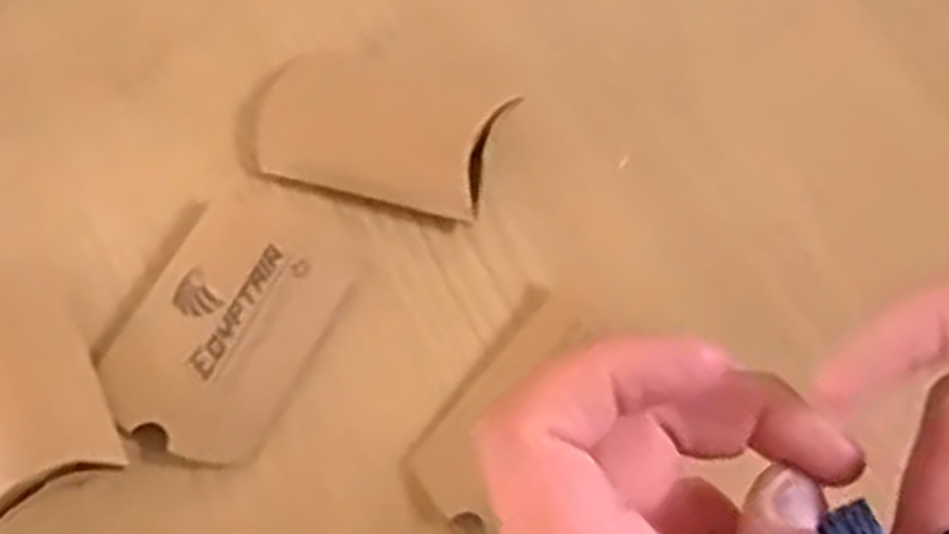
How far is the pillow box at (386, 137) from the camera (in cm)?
44.2
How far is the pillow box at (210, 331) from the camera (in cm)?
39.7
